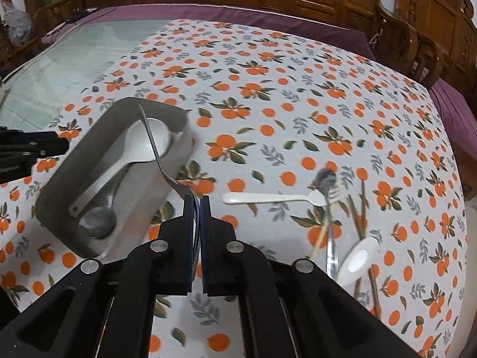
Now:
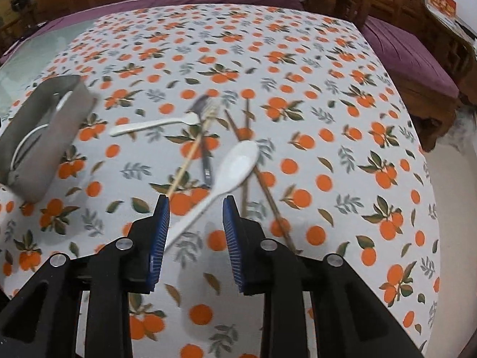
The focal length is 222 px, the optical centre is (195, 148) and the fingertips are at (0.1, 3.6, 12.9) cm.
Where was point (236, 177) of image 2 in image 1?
[355, 271]
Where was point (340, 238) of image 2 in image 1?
[406, 319]
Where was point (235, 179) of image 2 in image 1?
[354, 273]
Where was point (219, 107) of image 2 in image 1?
[340, 188]
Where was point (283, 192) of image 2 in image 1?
[382, 282]
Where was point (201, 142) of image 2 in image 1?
[327, 230]
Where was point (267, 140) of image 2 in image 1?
[377, 231]
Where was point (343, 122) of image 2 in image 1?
[426, 213]
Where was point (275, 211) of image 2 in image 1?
[375, 300]
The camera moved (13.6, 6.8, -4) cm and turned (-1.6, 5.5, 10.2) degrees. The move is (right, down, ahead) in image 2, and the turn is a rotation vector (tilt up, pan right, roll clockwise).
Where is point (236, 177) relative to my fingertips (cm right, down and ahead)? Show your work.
In image 1: (355, 271)
Lens distortion: too large to triangulate
Estimated depth ≈ 21.9 cm
Right of the camera = (x − centre x) × depth / focal length = (236 − 195) × 21.9 / 222 = 4.0 cm
Down from the camera = (y − centre y) × depth / focal length = (177 − 148) × 21.9 / 222 = 2.9 cm
Offset = (right, down, depth) − fingertips = (4.0, 2.9, 21.9) − (0.1, 3.6, 12.9) = (3.9, -0.7, 9.0) cm
Would closing now pinch that exact spot? no
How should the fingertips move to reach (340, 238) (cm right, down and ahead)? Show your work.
In image 1: (406, 319)
Lens distortion: too large to triangulate
Estimated depth ≈ 17.6 cm
Right of the camera ≈ 14.6 cm
Down from the camera ≈ 9.2 cm
Offset = (right, down, depth) − fingertips = (14.6, 9.2, 17.6) − (0.1, 3.6, 12.9) = (14.5, 5.6, 4.7) cm
Would closing now pinch that exact spot? no
